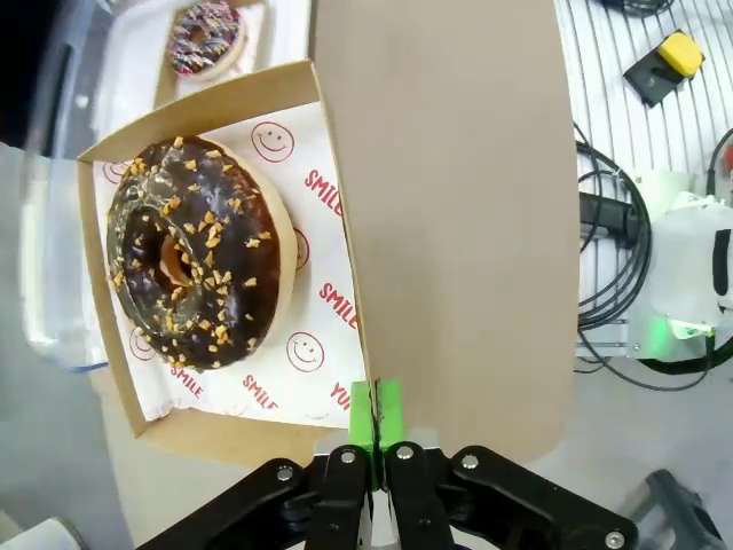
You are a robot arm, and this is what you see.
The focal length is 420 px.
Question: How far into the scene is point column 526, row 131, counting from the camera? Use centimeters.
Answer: 34.2 centimeters

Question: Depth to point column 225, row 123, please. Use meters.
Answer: 0.176 meters

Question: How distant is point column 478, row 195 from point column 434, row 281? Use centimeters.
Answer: 8.6 centimeters

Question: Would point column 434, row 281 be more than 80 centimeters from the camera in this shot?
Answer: no

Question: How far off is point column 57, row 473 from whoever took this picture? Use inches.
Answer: 70.6 inches

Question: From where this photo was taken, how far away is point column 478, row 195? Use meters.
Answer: 0.355 meters

